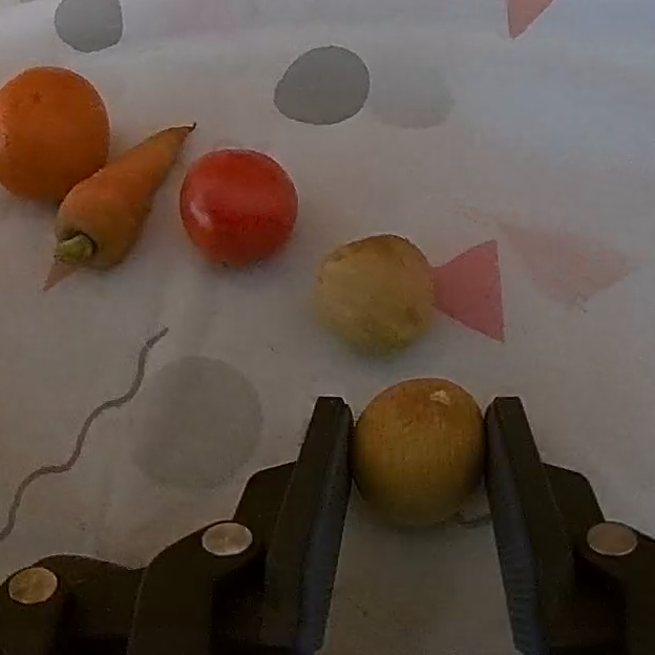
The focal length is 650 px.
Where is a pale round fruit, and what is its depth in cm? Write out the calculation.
Pixel: (376, 294)
Endpoints: (316, 317), (432, 278)
Size in pixels = sqrt((432 - 316)**2 + (317 - 278)**2) = 122 px
Actual size ~ 2.6 cm
Distance from the camera = focal length * actual size / size in pixels = 650 * 2.6 / 122 = 13.9 cm
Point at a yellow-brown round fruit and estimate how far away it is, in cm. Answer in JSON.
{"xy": [419, 450], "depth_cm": 10.9}
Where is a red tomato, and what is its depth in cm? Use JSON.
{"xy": [236, 206], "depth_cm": 14.6}
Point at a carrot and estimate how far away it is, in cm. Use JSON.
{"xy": [120, 194], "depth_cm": 15.6}
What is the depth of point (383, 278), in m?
0.131
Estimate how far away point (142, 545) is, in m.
0.111
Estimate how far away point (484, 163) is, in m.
0.177
